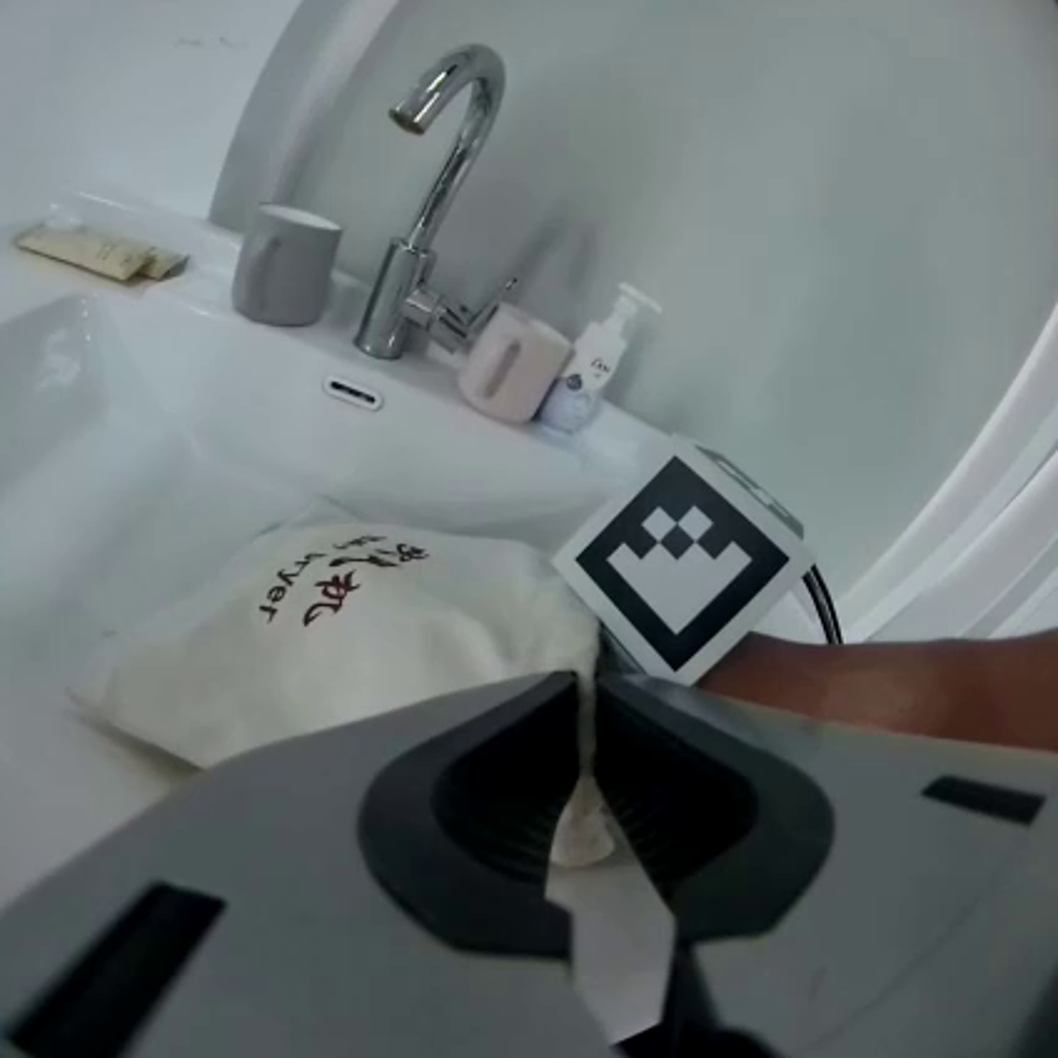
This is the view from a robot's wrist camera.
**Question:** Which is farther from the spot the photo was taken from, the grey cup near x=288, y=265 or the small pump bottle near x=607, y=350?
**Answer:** The farther one is the small pump bottle.

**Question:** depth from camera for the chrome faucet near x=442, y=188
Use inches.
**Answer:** The camera is 10 in from the chrome faucet near x=442, y=188.

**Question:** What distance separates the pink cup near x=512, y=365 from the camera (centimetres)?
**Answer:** It's roughly 32 cm from the lens.

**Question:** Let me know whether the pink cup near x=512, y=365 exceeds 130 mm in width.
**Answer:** No

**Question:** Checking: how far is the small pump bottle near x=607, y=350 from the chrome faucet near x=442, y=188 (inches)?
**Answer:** The distance is about 8 in.

